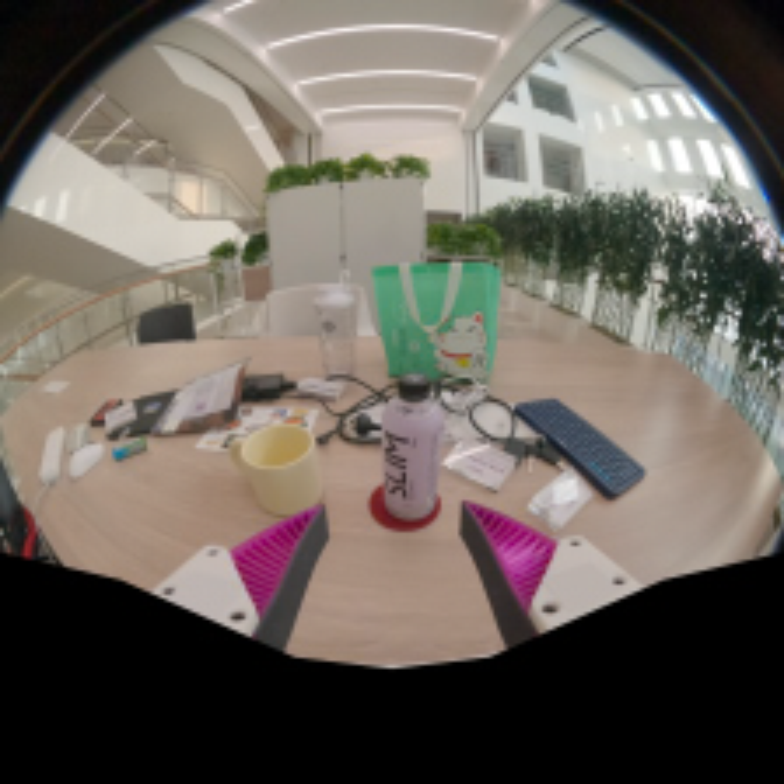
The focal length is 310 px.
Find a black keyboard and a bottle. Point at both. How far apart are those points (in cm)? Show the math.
Black keyboard: at (579, 442), depth ~ 45.0 cm
Bottle: at (414, 446), depth ~ 29.9 cm
Offset in the image plane ~ 29.9 cm
Depth offset = 45.0 - 29.9 = 15.1 cm
Total distance = sqrt(offset in the image plane**2 + depth offset**2) = sqrt(29.9**2 + 15.1**2) = 33.5 cm
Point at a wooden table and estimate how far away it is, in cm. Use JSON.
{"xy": [631, 526], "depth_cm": 28.2}
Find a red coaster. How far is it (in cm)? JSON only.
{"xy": [407, 523], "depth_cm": 34.1}
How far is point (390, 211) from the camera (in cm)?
247.0
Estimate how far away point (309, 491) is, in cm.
34.9
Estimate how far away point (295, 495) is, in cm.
33.6
